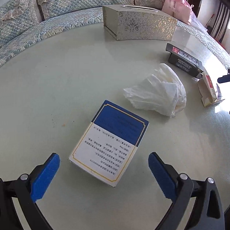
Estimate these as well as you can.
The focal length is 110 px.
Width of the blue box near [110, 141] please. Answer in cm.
5.9 centimetres
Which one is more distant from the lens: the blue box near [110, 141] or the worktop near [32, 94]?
The worktop
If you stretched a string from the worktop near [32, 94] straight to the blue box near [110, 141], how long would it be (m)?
0.172 metres
